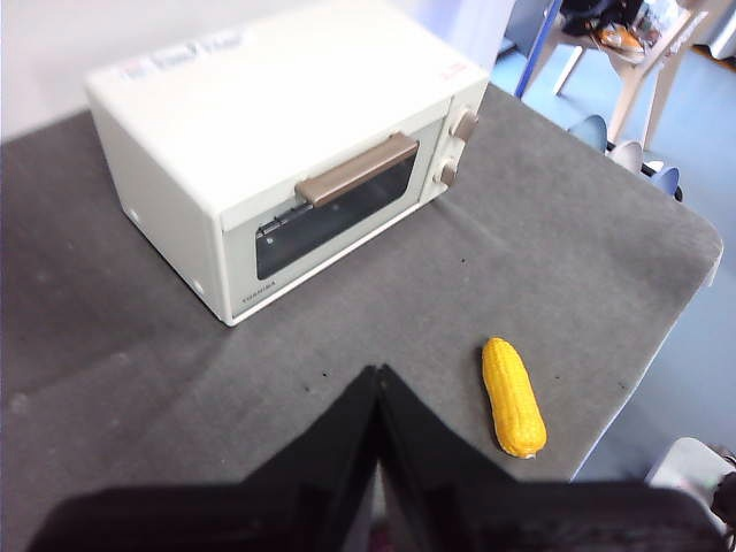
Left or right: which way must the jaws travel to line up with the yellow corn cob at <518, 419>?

Right

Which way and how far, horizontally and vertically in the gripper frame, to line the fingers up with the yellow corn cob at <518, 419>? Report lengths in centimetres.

Right by 13.8 centimetres, down by 24.1 centimetres

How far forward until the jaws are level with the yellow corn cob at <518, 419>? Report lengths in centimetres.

Approximately 32.9 centimetres

